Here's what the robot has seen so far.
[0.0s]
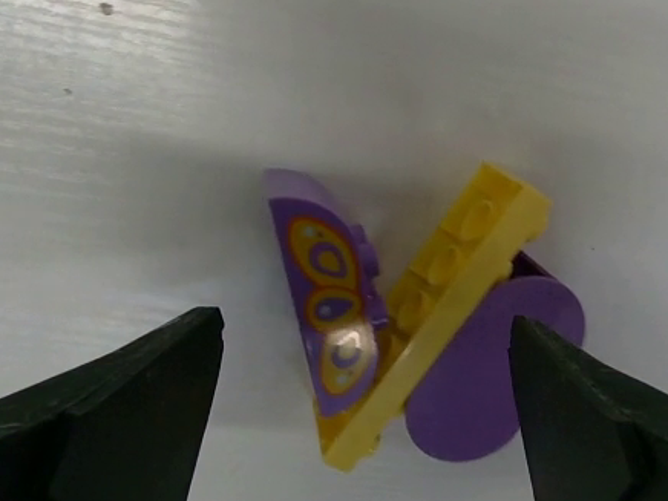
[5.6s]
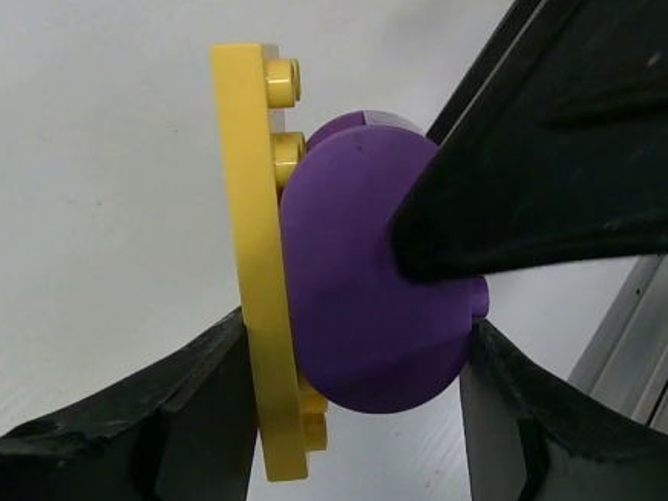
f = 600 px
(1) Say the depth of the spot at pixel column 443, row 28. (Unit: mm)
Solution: 366 millimetres
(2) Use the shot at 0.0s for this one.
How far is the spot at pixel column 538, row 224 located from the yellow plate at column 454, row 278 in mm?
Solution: 26 millimetres
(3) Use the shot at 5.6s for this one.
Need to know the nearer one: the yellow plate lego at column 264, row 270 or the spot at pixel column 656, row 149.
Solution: The spot at pixel column 656, row 149
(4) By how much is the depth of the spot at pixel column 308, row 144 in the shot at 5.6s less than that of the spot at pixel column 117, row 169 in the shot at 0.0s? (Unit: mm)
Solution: 29 millimetres
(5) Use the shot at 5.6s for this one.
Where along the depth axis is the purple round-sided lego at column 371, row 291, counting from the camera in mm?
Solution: 122 millimetres
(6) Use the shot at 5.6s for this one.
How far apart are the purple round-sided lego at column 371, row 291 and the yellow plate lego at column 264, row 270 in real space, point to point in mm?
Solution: 22 millimetres
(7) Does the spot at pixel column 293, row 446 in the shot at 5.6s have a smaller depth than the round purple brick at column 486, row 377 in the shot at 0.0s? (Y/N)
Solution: Y
